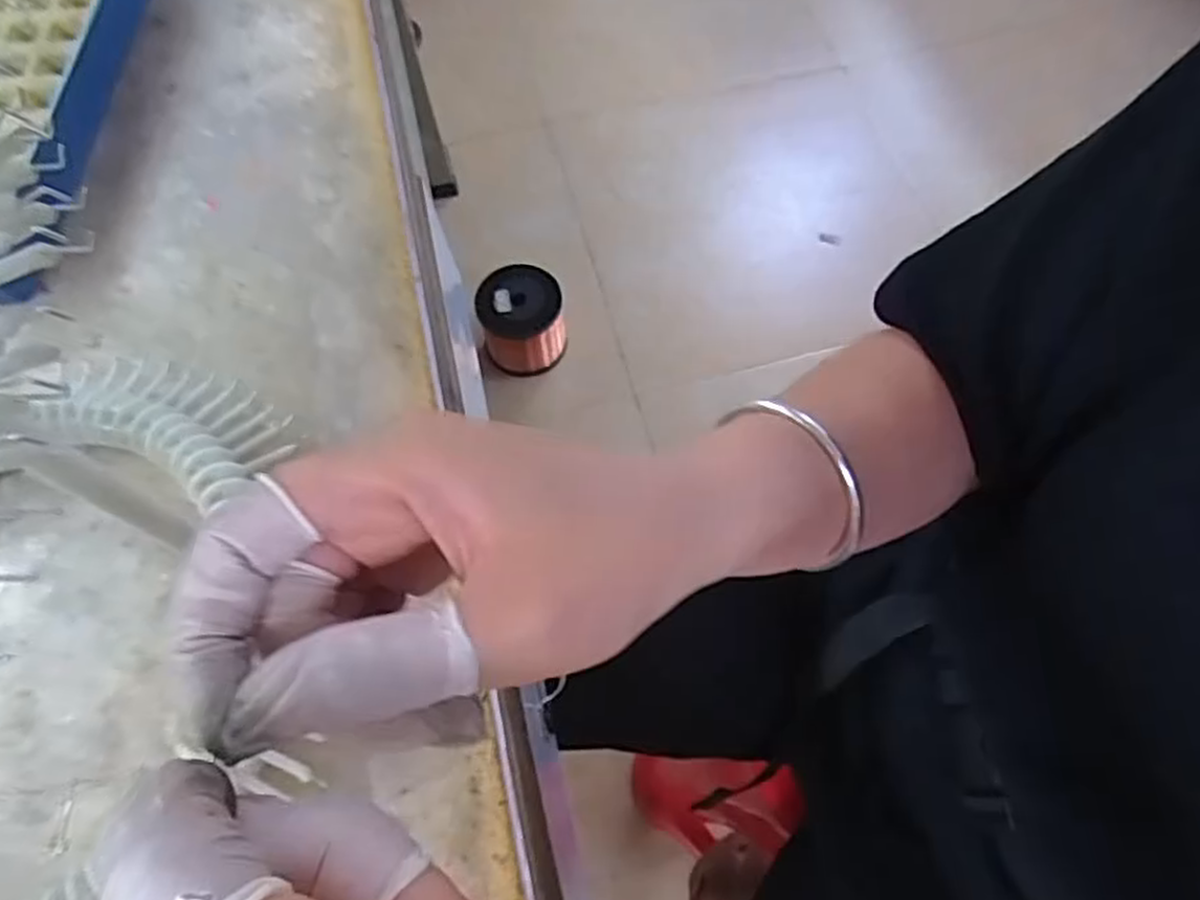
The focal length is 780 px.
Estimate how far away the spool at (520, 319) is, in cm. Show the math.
Endpoints: (520, 263), (520, 376)
Real span ≈ 17.2 cm
Span in pixels = 376 - 263 = 113 px
Depth = focal length × real span / span in pixels = 780 × 17.2 / 113 = 118.7 cm
